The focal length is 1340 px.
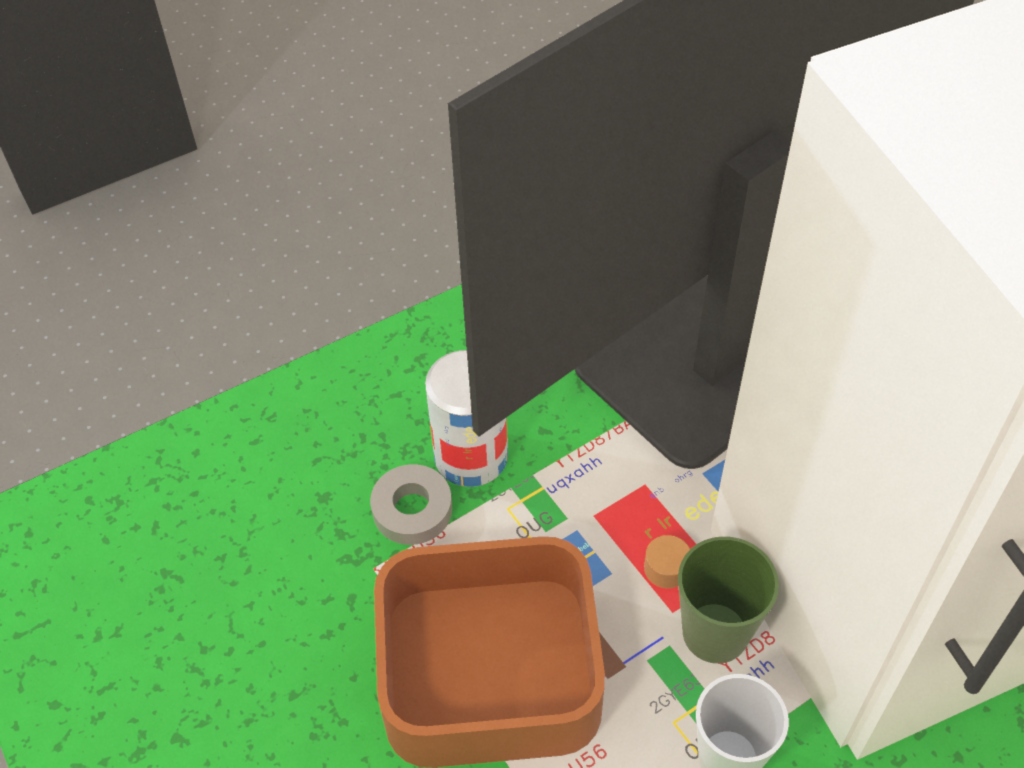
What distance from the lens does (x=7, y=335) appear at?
2.08m

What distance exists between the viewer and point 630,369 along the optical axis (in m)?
1.25

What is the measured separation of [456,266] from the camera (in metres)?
2.15

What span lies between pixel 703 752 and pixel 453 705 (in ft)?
0.67

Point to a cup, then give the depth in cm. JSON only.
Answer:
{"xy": [739, 722], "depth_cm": 104.0}

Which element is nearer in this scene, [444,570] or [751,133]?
[751,133]

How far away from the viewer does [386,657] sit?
1035mm

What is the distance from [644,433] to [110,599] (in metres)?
0.49

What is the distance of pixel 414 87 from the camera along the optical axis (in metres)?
2.39

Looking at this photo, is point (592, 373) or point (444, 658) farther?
point (592, 373)

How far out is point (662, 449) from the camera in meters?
1.20

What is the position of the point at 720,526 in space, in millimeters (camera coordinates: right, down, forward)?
(177, 121, 1136)

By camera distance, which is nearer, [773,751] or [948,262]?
[948,262]

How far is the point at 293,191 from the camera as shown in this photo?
2.25 metres

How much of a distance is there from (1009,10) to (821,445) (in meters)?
0.29

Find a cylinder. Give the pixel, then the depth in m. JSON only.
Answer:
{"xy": [664, 560], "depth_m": 1.119}

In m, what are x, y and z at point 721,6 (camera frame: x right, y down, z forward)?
(0.139, -0.250, 0.889)

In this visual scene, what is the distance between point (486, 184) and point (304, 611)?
45.5cm

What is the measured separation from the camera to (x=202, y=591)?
1138 millimetres
